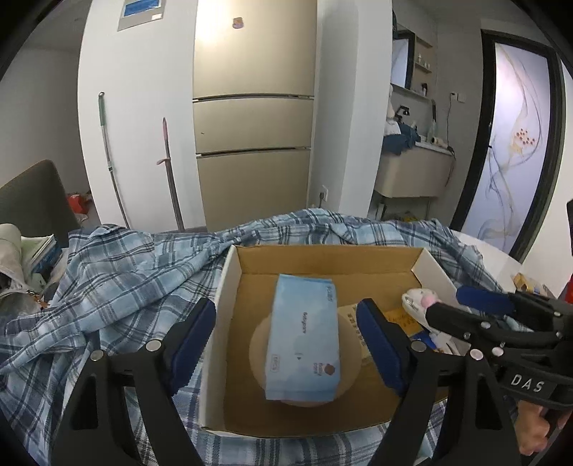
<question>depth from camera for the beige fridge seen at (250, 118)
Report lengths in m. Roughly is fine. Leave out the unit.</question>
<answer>0.82</answer>
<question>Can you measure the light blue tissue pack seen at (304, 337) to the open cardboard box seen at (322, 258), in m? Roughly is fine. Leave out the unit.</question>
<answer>0.13</answer>
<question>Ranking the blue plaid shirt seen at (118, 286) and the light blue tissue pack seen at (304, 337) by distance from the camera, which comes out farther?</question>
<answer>blue plaid shirt</answer>
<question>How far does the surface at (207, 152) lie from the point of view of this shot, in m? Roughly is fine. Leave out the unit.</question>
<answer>0.85</answer>
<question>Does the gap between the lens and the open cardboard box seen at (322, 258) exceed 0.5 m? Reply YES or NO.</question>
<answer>NO</answer>
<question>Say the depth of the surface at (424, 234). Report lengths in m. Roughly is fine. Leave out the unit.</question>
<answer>0.29</answer>
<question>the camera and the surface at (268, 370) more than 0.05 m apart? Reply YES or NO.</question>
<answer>YES</answer>
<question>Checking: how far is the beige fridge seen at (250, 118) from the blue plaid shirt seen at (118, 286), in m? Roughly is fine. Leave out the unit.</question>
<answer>0.85</answer>
